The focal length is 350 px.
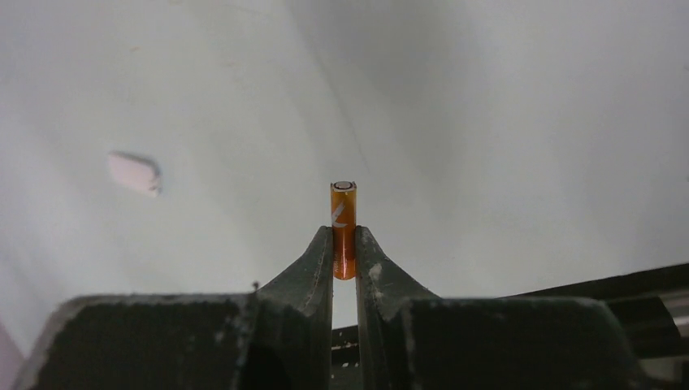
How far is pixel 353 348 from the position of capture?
0.26m

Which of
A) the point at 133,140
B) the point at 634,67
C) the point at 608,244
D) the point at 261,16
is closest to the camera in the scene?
the point at 634,67

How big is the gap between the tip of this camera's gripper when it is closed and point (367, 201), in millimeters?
63

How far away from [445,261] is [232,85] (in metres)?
0.17

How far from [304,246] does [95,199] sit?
0.22 meters

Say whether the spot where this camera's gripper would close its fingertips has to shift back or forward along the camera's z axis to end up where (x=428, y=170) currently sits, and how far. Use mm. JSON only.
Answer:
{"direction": "forward", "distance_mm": 39}

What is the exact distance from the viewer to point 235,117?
0.749 feet

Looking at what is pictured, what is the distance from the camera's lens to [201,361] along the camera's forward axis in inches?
1.19

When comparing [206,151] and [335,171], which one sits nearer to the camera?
[335,171]

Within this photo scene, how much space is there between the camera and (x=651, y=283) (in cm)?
16.5

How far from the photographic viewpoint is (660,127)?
144 mm

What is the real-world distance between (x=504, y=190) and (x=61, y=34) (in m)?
0.34

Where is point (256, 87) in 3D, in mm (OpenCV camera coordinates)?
(-56, -67, 215)

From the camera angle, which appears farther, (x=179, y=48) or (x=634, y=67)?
(x=179, y=48)

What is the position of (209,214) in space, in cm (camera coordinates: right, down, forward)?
(-10.6, 1.4, 26.9)

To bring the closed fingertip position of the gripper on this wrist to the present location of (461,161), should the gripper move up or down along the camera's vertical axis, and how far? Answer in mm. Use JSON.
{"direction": "up", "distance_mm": 35}

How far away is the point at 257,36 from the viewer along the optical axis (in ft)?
0.67

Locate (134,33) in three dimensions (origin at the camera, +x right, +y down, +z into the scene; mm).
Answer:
(-147, -113, 239)

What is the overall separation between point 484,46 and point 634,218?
105 mm

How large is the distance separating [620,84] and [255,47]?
0.18 m

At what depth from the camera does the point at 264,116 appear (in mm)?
220

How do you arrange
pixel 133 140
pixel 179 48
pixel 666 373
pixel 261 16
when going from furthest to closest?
pixel 133 140 → pixel 179 48 → pixel 261 16 → pixel 666 373

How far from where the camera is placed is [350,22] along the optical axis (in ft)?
0.59

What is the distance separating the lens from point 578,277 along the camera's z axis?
17.7 cm

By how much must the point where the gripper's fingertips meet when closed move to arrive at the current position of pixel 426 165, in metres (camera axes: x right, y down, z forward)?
(0.044, -0.034, 0.039)

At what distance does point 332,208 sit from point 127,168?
23.4 cm
